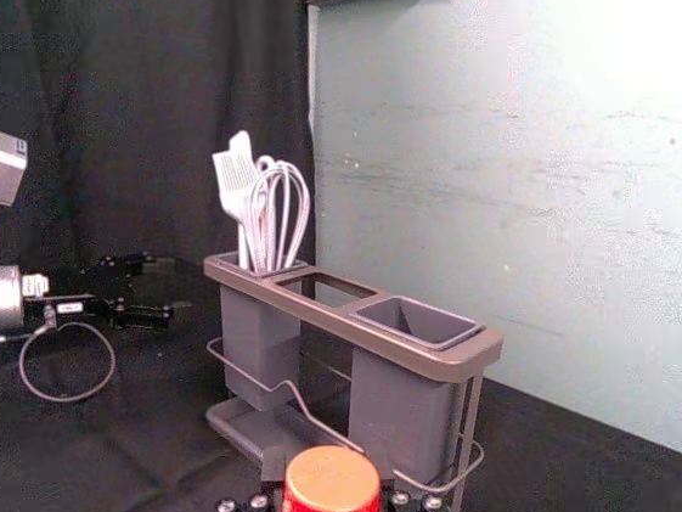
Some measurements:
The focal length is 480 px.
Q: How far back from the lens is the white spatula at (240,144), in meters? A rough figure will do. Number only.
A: 0.40
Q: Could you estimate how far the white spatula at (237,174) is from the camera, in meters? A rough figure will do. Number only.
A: 0.37
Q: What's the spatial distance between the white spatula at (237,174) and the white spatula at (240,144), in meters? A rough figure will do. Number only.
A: 0.04
